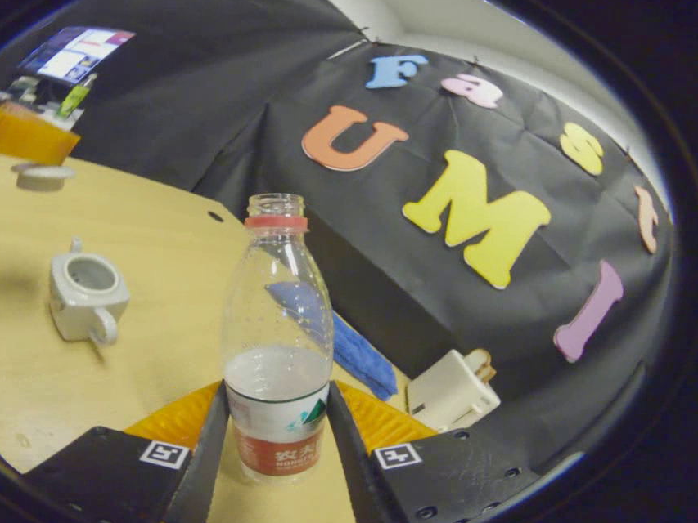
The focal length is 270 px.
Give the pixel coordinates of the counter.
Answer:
[2,363]

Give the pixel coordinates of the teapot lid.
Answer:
[39,174]

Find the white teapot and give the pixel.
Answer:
(87, 290)

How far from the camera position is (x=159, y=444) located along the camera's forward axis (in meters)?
0.048

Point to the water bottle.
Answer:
(278, 338)

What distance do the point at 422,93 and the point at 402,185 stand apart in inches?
21.03

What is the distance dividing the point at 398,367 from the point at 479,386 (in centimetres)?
31.5

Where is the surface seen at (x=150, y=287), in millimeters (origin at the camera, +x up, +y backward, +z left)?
(-39, -279, 268)

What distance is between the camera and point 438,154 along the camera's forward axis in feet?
2.438

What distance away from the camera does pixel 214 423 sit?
3.12 inches

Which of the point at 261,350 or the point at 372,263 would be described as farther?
the point at 372,263

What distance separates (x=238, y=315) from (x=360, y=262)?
2.083 feet

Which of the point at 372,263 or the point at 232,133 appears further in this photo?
the point at 232,133

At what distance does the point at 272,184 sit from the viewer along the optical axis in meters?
0.876

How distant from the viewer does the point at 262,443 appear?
98mm

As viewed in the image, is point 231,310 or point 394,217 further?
point 394,217

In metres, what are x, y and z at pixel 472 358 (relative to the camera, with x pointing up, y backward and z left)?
(-0.236, -0.510, -0.295)

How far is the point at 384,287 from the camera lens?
2.299 ft

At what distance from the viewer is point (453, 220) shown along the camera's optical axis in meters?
0.684

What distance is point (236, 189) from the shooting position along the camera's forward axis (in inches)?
37.46

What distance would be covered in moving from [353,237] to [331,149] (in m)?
0.388
